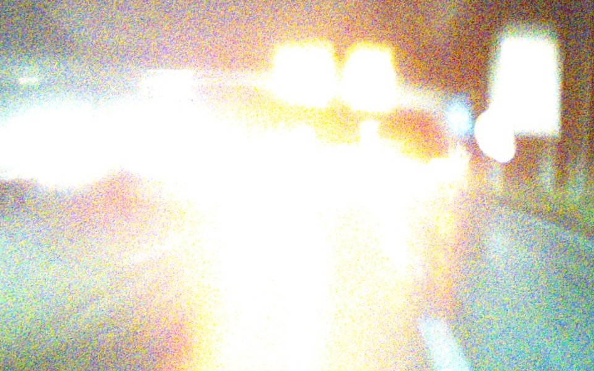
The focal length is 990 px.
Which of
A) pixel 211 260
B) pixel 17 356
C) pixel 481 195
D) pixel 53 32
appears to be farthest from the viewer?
pixel 481 195

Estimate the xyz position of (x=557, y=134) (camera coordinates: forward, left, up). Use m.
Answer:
(36.38, -9.74, 1.80)

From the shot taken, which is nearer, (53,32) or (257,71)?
(53,32)

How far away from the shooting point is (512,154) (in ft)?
121

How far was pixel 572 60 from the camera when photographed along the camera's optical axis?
3590 cm

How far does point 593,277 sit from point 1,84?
17.2 meters

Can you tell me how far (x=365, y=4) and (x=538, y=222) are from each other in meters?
45.2

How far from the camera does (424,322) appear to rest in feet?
30.2

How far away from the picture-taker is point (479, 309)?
31.8 ft

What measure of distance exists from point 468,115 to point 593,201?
17353mm

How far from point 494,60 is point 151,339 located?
97.9ft

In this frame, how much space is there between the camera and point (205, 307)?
1008cm

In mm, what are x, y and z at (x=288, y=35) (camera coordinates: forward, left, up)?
(77528, 611, 11100)

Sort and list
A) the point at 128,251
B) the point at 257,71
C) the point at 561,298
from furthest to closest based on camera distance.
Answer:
the point at 257,71
the point at 128,251
the point at 561,298

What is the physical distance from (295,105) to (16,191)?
5342 cm

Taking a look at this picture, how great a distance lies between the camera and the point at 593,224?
20496 millimetres

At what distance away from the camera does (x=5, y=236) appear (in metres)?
25.2

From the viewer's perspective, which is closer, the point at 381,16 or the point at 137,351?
the point at 137,351

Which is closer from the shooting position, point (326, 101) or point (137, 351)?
point (137, 351)

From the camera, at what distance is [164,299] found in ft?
35.0

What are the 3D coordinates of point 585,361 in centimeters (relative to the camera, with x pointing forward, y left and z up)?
(726, -214, -125)

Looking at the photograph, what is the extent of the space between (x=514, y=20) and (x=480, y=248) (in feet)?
27.0

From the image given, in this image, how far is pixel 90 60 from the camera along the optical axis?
73.5 m
